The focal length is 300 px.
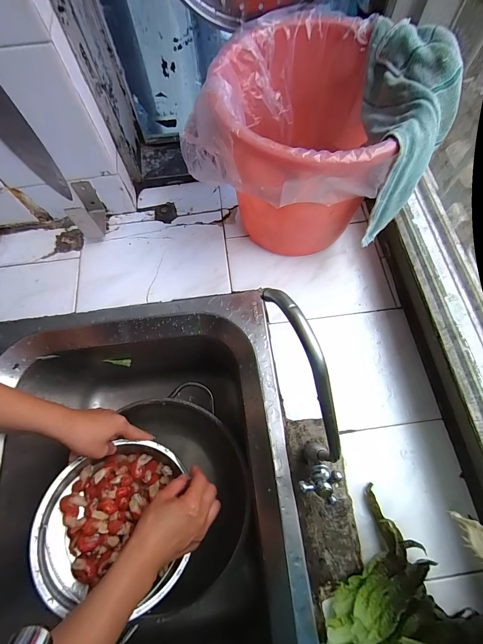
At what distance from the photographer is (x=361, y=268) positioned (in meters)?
0.44

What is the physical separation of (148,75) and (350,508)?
0.62 meters

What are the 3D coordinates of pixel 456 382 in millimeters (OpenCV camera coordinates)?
(231, 65, 321)

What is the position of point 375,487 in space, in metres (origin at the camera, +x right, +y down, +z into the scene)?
(0.152, 0.188, 0.339)

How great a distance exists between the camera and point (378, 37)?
31.6 cm

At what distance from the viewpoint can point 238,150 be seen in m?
0.29

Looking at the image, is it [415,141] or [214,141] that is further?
[214,141]

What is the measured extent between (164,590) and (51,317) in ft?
1.32

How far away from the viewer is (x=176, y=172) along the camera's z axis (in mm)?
500

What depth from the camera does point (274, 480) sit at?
1.122 ft

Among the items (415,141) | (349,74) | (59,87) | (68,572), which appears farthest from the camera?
(68,572)

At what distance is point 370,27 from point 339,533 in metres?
0.55

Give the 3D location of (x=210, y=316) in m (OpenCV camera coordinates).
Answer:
(-0.044, -0.008, 0.421)

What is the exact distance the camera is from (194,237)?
0.47m

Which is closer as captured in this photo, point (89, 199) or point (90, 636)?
point (90, 636)

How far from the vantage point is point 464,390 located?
1.031 feet

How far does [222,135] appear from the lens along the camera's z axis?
0.953 ft

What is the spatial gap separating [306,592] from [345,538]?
2.55 inches

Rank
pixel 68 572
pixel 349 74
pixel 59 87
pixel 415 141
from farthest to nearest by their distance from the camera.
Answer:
pixel 68 572 > pixel 349 74 > pixel 59 87 > pixel 415 141

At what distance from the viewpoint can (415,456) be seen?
35.4 centimetres

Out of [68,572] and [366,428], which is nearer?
[366,428]

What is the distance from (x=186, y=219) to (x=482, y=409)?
454mm

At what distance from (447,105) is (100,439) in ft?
1.79
